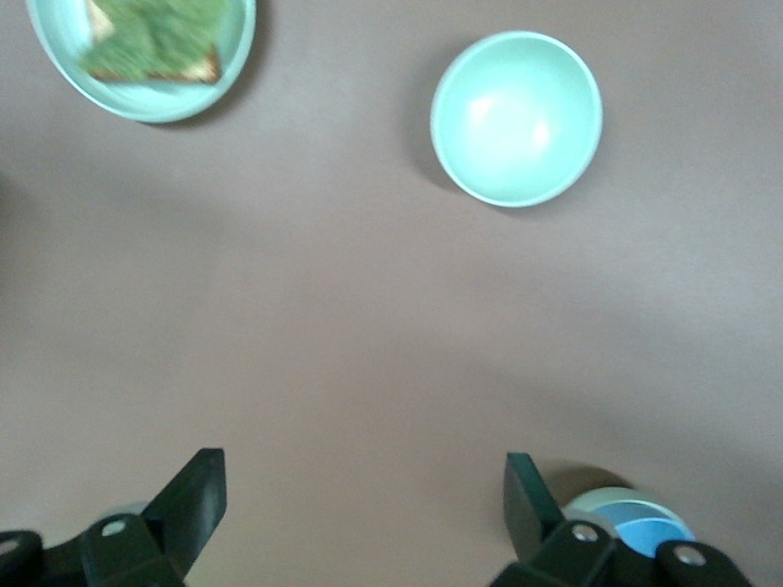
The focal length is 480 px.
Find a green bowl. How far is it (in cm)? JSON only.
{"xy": [518, 113], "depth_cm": 42.4}
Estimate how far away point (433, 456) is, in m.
0.519
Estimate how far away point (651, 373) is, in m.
0.483
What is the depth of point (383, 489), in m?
0.531
